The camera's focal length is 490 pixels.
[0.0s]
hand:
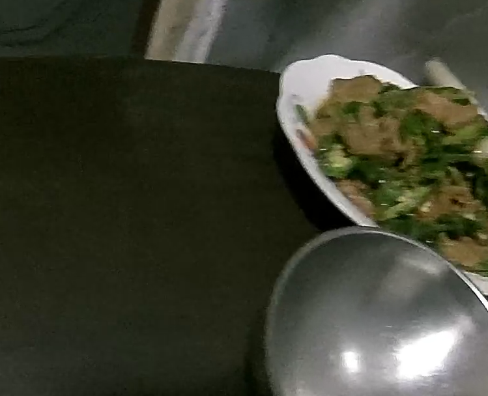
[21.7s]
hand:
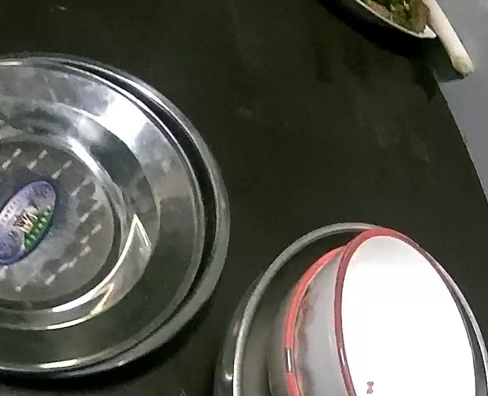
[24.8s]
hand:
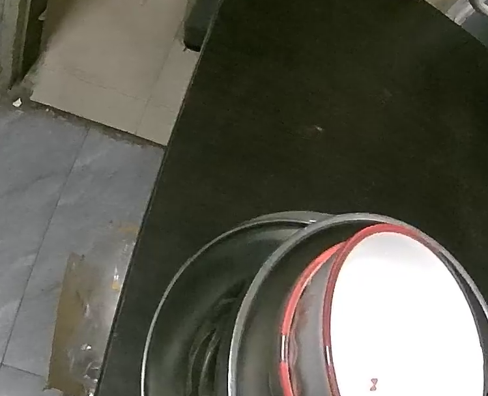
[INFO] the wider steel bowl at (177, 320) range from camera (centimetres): 18.1
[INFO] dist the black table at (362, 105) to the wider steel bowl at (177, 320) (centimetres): 23.2
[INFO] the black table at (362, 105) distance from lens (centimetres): 34.8
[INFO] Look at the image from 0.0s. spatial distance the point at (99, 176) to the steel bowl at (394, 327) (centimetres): 15.9
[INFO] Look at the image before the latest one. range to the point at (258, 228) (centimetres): 28.1
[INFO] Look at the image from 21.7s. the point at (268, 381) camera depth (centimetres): 13.2
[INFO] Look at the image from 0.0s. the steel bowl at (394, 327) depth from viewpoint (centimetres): 19.6
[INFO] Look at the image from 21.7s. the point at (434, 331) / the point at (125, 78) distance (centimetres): 19.4
